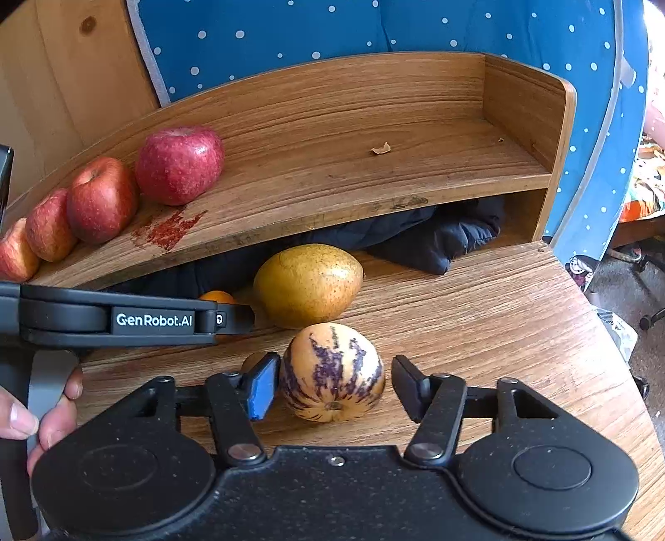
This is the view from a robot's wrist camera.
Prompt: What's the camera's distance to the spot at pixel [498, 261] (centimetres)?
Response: I'd say 22.0 centimetres.

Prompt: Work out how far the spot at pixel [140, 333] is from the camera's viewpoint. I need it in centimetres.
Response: The depth is 9.6 centimetres.

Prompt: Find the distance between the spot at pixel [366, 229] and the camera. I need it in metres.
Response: The spot at pixel [366, 229] sits about 0.221 metres away.

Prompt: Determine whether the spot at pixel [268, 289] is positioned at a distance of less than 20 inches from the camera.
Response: Yes

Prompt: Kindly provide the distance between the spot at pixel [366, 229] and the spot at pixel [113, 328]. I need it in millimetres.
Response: Straight line: 176 millimetres.

